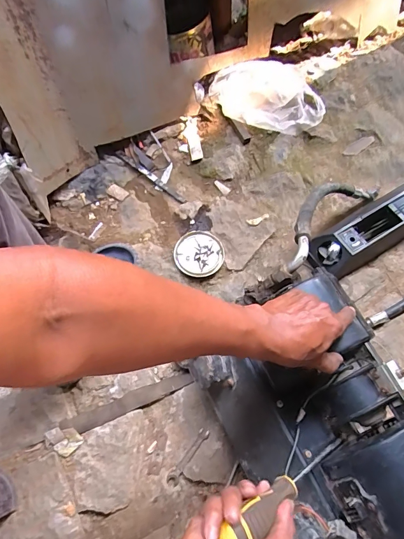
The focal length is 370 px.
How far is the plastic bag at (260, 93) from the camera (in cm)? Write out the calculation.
Edges: (210, 85), (325, 112)
Actual size: about 29.3 cm
Apparent size = sqrt((325 - 210)^2 + (112 - 85)^2) = 118 px
Depth = focal length * actual size / apparent size = 370 * 29.3 / 118 = 91.9 cm
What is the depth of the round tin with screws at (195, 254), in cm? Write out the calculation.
Edges: (172, 254), (225, 254)
Actual size: about 11.2 cm
Apparent size = 225 - 172 = 53 px
Depth = focal length * actual size / apparent size = 370 * 11.2 / 53 = 78.2 cm
